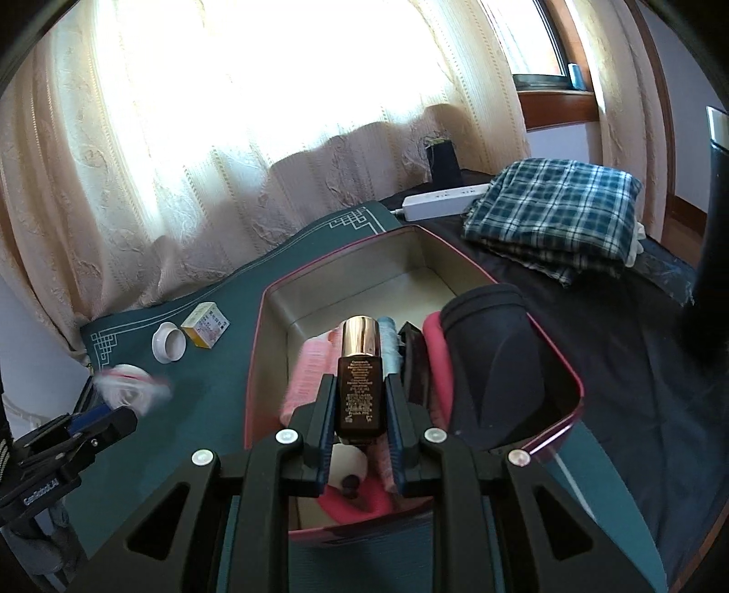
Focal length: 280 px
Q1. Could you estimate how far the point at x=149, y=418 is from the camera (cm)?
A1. Maybe 29.1 cm.

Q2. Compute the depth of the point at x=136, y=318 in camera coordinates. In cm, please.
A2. About 51.7 cm.

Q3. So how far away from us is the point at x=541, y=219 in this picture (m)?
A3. Maybe 0.224 m.

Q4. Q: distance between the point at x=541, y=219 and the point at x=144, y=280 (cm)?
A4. Roughly 69.8 cm.

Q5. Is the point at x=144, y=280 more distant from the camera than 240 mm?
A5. yes

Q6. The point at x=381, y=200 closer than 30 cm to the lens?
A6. no

